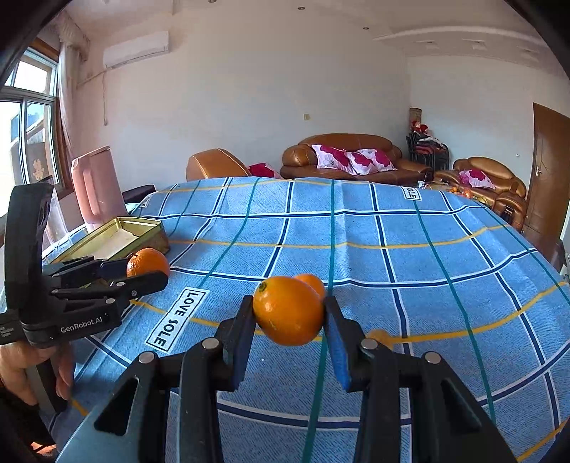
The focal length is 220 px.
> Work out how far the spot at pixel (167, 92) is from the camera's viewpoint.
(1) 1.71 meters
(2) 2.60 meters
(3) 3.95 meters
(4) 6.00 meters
(1)
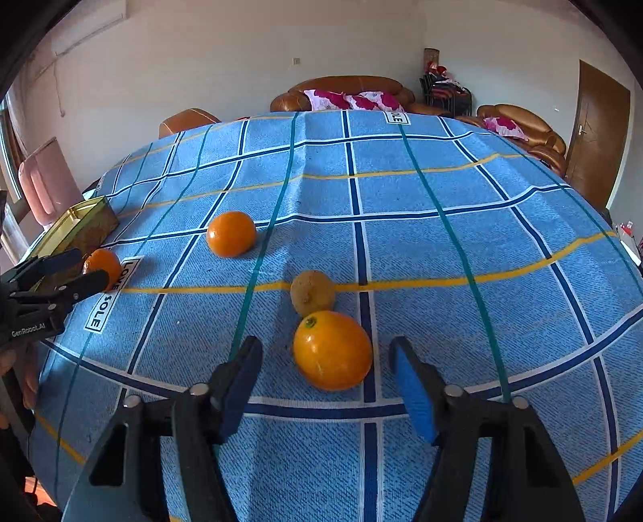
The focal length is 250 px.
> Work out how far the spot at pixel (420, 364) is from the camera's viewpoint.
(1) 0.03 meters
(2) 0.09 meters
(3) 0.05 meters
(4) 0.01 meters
(2)
